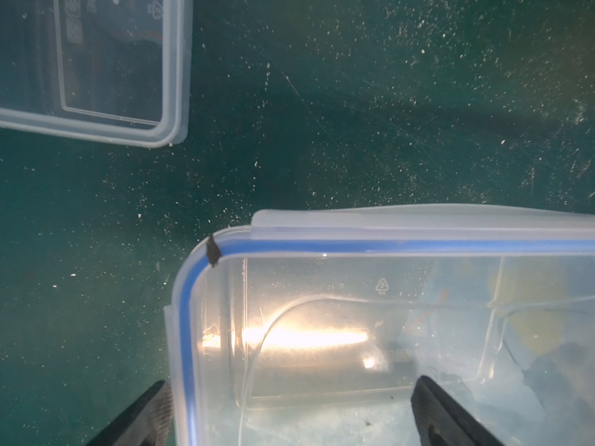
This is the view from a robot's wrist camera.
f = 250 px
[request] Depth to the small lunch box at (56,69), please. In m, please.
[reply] 0.131
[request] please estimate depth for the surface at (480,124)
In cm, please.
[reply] 17.3
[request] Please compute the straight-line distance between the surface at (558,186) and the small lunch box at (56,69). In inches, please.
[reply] 12.9
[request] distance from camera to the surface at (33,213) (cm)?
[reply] 14.0
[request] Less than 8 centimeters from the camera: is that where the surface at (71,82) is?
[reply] No
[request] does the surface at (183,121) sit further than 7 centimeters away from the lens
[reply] Yes
